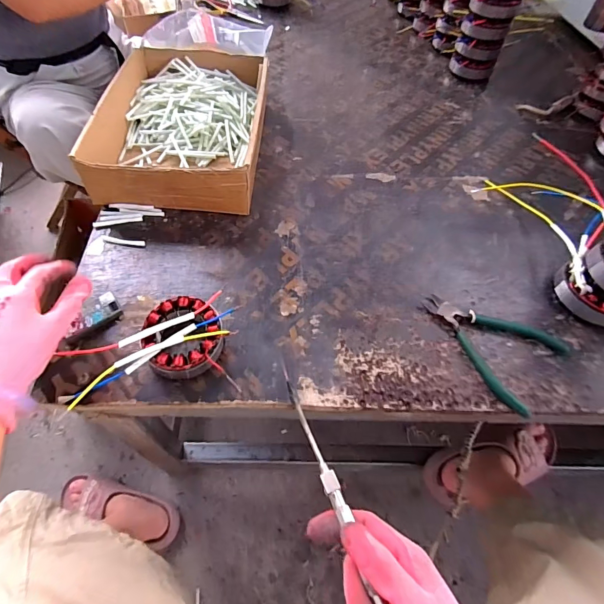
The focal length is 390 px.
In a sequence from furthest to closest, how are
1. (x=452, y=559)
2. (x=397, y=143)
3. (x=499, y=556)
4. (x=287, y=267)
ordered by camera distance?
(x=452, y=559) > (x=397, y=143) > (x=499, y=556) > (x=287, y=267)

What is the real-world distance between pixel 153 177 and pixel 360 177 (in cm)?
32.5

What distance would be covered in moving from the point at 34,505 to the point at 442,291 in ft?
2.113

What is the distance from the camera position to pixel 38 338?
347 millimetres

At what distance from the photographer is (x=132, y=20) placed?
103.5 cm

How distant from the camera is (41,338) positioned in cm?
34.9

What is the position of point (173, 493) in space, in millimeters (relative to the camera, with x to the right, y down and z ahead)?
(-283, 401, 902)

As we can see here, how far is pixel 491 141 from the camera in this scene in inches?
27.27

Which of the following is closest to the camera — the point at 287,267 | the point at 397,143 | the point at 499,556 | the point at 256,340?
the point at 256,340

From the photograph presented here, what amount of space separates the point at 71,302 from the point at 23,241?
3.381 ft

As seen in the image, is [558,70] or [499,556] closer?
[499,556]

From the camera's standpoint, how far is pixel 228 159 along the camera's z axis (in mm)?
602

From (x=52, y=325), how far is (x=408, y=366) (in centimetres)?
37.4

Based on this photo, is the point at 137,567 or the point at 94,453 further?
the point at 94,453

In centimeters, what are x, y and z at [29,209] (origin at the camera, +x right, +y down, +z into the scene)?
(-98.0, -33.7, 127.9)

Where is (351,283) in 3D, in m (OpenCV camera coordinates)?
(0.062, -0.031, 0.520)

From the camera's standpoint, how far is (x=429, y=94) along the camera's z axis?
2.509 ft

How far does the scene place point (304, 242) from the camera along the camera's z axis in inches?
21.30

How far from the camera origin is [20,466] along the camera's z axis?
93.5cm

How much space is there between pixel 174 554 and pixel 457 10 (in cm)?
123.3

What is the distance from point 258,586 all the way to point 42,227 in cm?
113.1

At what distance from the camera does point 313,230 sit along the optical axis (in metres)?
0.555
